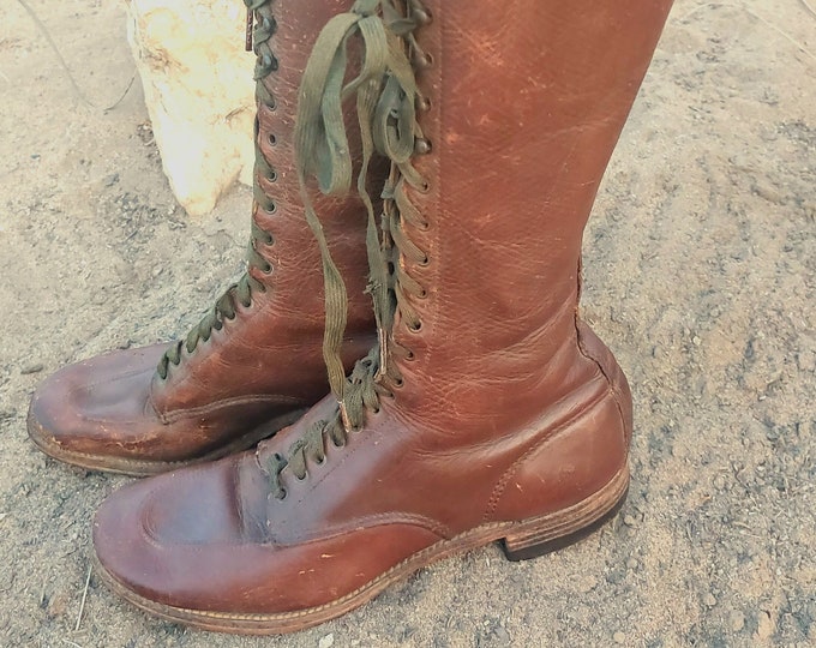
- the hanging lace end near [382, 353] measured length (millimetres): 26
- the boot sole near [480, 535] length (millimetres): 284
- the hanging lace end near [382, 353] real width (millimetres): 4
